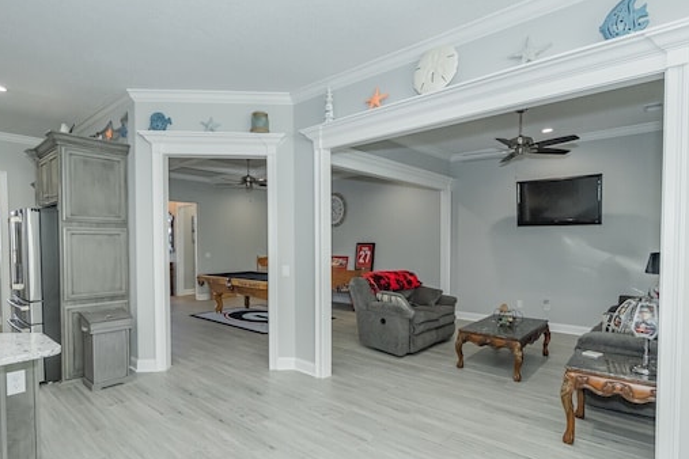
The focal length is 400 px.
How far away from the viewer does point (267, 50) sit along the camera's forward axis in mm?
3256

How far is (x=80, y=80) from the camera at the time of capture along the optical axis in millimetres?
3755

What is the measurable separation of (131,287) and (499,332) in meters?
3.92

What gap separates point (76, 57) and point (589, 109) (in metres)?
5.03

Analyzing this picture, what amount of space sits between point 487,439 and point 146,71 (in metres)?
4.09

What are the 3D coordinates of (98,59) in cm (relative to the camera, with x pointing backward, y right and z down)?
(-332, -204, -140)

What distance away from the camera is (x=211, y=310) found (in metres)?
7.74

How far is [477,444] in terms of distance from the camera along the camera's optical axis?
2656 mm

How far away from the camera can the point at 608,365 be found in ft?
8.80

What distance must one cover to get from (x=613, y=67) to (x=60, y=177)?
446 cm

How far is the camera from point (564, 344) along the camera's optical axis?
5214 millimetres

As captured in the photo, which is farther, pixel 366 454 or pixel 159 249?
pixel 159 249

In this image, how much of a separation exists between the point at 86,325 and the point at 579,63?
443 cm

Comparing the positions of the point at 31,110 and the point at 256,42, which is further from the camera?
the point at 31,110

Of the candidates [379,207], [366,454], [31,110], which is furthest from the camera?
[379,207]

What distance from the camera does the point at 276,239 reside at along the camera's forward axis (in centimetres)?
421

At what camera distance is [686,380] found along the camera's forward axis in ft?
6.92

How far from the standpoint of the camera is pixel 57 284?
3.85 meters

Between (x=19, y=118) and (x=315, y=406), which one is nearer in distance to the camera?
(x=315, y=406)

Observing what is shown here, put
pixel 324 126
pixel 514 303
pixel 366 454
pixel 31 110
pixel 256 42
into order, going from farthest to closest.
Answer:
pixel 514 303
pixel 31 110
pixel 324 126
pixel 256 42
pixel 366 454

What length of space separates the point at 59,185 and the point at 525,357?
17.4 feet

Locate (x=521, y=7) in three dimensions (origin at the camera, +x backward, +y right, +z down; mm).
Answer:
(-2647, 1116, -1402)

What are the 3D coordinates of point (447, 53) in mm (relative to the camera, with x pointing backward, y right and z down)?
(-2987, 743, -1268)
